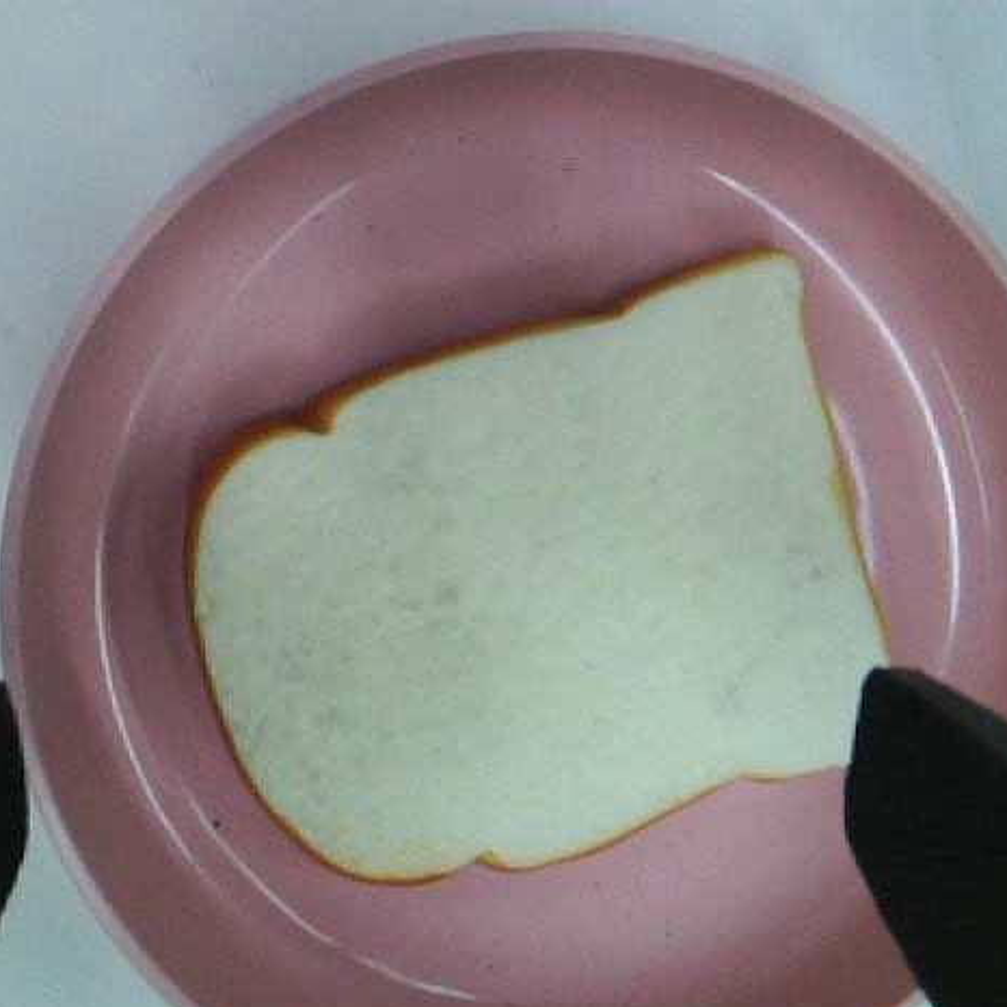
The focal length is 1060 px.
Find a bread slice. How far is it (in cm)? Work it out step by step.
Position in the image: (549, 595)
Edges: (215, 699), (842, 497)
Size in pixels = √((842 − 215)² + (699 − 497)²) = 659 px
True size ≈ 12.6 cm
Depth = focal length × true size ÷ size in pixels = 1060 × 12.6 ÷ 659 = 20.3 cm
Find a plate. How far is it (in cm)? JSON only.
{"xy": [472, 189], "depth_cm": 21.4}
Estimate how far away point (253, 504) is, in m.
0.20
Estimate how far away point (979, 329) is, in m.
0.21
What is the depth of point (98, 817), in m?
0.20
